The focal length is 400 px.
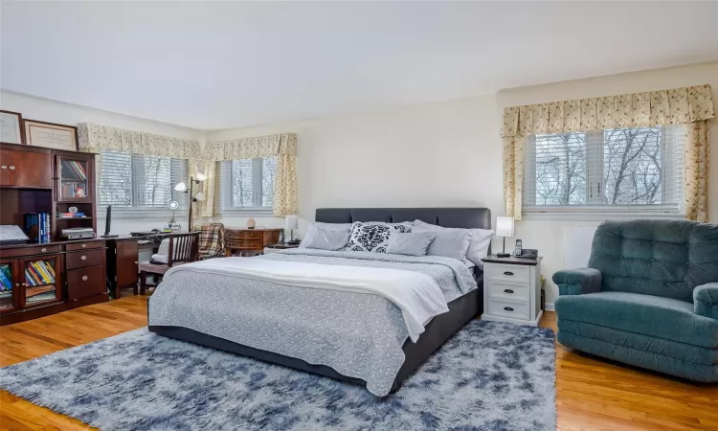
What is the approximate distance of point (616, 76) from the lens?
3.96 metres

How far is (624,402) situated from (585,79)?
3141 millimetres

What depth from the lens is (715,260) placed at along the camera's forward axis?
9.74 feet

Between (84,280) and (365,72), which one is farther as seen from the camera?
(84,280)

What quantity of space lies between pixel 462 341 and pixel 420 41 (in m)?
2.44

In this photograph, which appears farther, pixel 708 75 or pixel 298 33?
pixel 708 75

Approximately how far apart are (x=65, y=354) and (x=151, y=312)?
0.64 meters

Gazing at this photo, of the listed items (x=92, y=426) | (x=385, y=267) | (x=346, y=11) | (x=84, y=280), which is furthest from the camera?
(x=84, y=280)

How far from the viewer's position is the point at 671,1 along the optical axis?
8.34 feet

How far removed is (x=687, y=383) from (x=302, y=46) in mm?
3598

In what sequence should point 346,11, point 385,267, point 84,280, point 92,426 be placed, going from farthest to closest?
point 84,280, point 385,267, point 346,11, point 92,426

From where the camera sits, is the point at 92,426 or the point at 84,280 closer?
the point at 92,426

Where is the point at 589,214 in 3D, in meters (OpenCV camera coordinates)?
(2.39, -0.01, 4.13)

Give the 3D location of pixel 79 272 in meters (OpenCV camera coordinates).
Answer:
(-3.20, 0.65, 4.57)

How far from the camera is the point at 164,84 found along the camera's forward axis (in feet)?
13.7

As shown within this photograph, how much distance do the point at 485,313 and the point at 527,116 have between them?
214 cm

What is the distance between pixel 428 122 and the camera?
493 centimetres

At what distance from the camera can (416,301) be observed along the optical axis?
8.83ft

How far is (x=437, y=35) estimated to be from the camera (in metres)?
3.02

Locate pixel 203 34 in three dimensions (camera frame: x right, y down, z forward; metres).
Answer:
(-1.17, -1.36, 3.00)

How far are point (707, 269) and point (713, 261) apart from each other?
0.23ft

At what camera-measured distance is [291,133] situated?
592 centimetres

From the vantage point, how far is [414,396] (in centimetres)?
234
